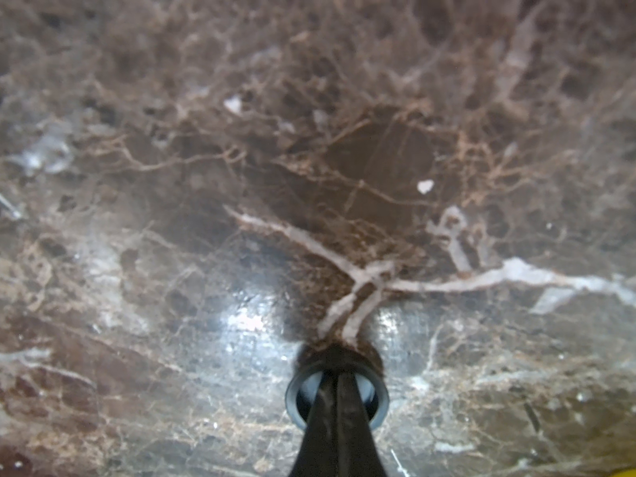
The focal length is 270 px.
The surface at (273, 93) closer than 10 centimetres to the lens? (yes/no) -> Yes.
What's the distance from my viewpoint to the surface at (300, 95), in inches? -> 2.7 inches.
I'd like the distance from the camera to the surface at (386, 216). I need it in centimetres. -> 7.7 centimetres.
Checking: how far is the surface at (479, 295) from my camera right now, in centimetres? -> 8.2 centimetres.
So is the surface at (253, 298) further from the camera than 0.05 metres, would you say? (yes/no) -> Yes.
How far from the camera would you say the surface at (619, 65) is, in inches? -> 2.3 inches.
